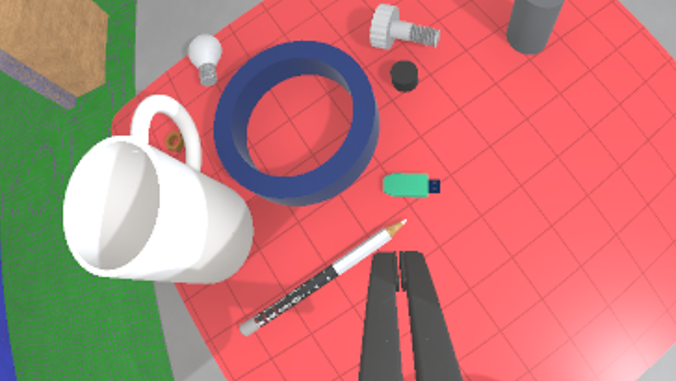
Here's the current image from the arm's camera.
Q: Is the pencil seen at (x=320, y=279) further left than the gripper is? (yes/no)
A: Yes
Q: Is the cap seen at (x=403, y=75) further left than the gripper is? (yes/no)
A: No
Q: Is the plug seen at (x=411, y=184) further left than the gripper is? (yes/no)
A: No
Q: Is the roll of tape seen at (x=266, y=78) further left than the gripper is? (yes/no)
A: Yes
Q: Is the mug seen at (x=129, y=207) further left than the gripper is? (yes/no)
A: Yes
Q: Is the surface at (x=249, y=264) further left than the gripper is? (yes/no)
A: Yes
